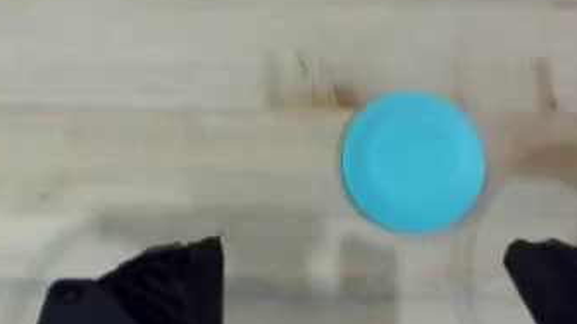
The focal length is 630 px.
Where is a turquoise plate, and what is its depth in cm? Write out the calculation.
Pixel: (412, 164)
Edge pixels: (340, 163), (484, 163)
Span in pixels = 484 - 340 = 144 px
Actual span ~ 11.6 cm
Depth = focal length * actual span / span in pixels = 630 * 11.6 / 144 = 50.8 cm
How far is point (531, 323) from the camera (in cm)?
50.2
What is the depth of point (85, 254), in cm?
48.9
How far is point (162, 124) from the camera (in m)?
0.50
